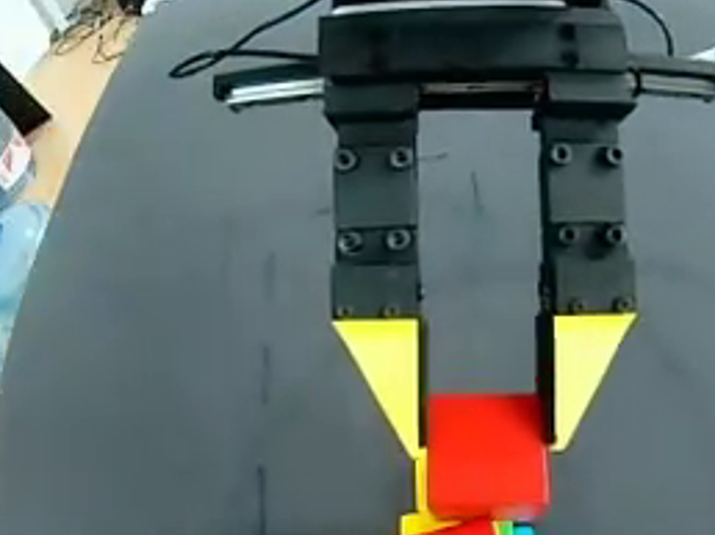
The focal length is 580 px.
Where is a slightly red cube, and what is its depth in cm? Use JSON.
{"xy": [486, 436], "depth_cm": 15.3}
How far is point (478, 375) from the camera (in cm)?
30.1
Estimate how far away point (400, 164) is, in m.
0.141
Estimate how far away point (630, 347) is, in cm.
29.8
